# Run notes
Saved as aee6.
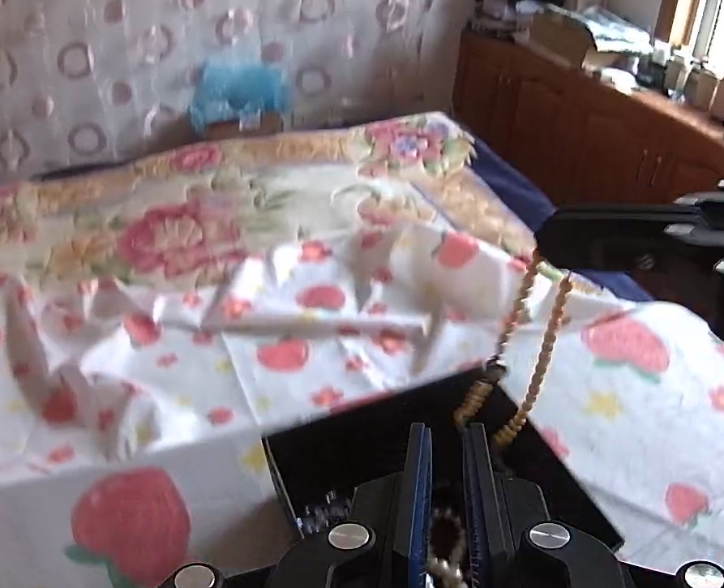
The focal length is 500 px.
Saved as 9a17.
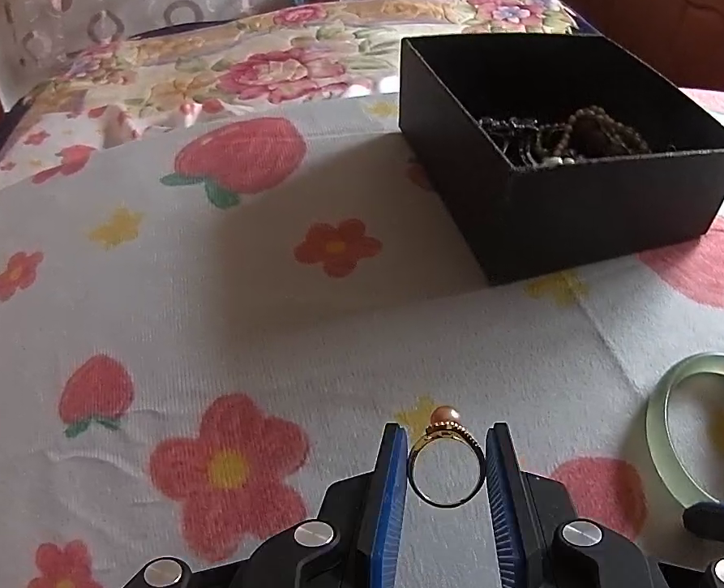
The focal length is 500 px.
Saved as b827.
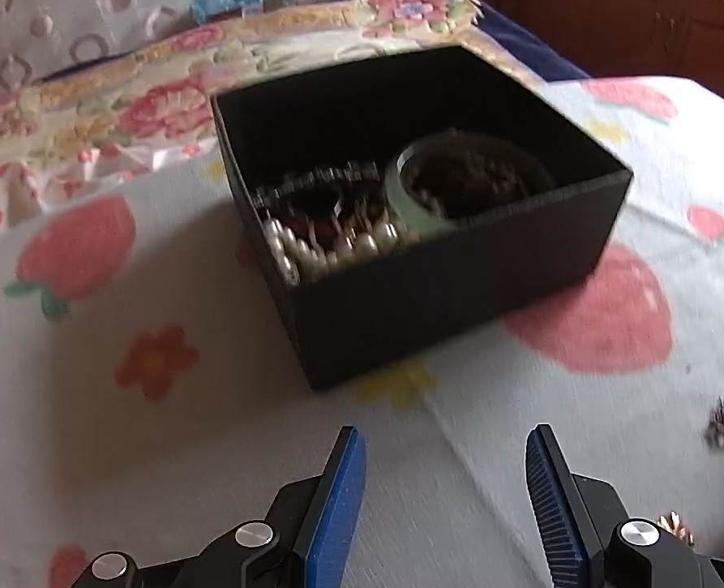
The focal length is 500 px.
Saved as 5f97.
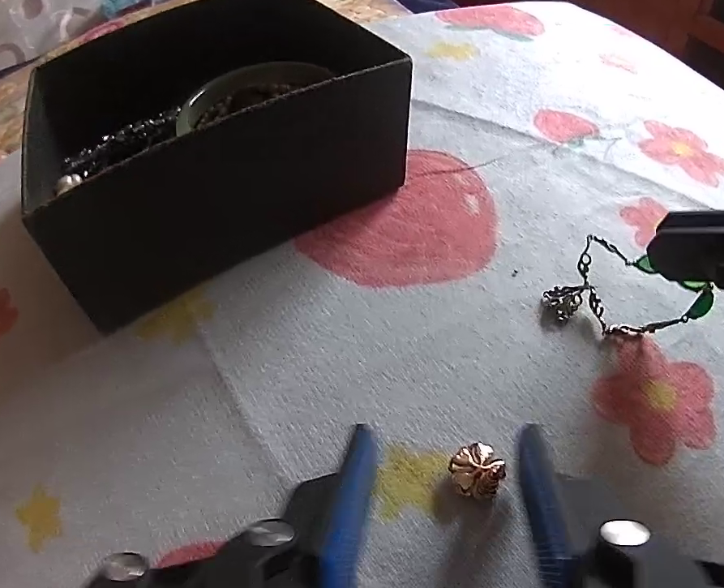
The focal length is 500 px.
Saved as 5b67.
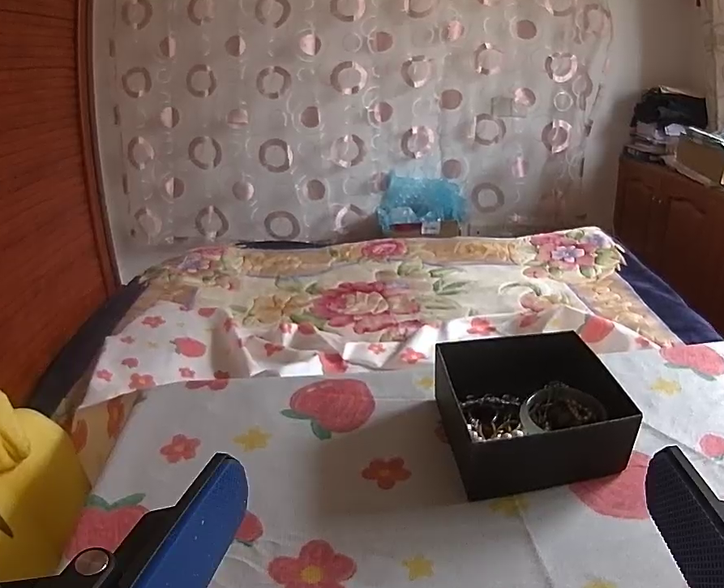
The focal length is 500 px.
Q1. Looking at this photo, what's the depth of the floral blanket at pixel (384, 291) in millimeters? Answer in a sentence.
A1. It's about 1294 mm away.

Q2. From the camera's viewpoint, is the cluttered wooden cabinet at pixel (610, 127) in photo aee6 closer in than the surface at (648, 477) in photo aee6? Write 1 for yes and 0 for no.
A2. 0

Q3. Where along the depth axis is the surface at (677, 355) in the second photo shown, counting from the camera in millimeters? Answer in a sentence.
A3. The surface at (677, 355) in the second photo shown sits about 165 mm away.

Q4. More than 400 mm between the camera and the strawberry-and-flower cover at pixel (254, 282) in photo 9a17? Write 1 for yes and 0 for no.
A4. 0

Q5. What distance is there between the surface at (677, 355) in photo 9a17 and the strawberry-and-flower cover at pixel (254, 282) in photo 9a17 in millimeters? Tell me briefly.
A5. 172 mm or so.

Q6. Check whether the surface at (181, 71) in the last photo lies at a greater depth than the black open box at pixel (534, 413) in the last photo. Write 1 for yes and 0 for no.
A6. 1

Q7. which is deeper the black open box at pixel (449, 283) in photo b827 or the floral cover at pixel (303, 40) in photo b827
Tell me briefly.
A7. the floral cover

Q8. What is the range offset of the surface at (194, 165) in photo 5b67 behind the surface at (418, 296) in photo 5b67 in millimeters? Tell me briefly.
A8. Just about 826 mm.

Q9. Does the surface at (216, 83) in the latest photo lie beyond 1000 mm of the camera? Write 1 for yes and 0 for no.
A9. 1

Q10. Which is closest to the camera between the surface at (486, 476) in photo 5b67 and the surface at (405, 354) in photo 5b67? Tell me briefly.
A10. The surface at (486, 476) in photo 5b67.

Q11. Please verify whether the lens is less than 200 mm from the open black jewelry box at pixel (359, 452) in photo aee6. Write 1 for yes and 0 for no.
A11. 0

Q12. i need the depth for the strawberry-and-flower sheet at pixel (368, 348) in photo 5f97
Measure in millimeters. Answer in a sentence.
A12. It's roughly 148 mm from the lens.

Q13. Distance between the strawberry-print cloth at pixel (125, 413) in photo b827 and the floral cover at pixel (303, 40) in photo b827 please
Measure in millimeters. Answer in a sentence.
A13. I get 1102 mm.

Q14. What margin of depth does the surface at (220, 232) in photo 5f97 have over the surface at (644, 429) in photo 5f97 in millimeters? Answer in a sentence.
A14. The surface at (220, 232) in photo 5f97 is 29 mm farther back.

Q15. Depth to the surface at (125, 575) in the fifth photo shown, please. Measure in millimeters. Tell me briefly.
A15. Close to 67 mm.

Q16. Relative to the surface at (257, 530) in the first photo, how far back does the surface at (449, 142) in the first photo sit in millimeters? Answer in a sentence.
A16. That's about 1043 mm.

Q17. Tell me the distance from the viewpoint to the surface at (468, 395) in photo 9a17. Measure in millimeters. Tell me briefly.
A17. Depth: 162 mm.

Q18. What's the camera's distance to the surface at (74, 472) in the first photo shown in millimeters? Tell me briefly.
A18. Roughly 261 mm.

